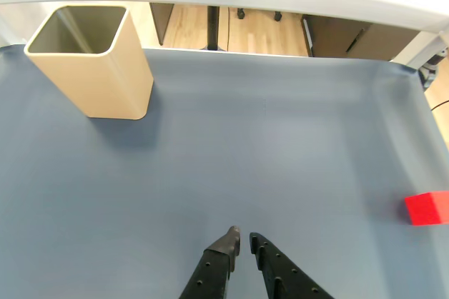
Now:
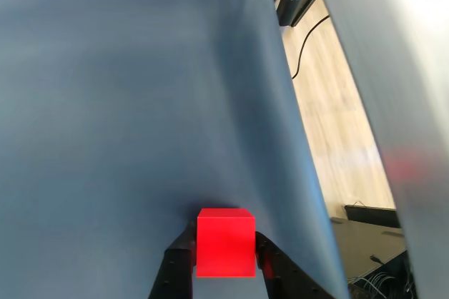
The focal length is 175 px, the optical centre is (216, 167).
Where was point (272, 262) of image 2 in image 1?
on the gripper
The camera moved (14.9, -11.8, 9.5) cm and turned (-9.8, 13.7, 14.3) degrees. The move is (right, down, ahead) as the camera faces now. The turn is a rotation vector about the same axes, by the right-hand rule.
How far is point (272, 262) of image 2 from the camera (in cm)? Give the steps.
Match in image 1: it moves with the camera, so can't triangulate
Depth by eye ≈ 9.2 cm
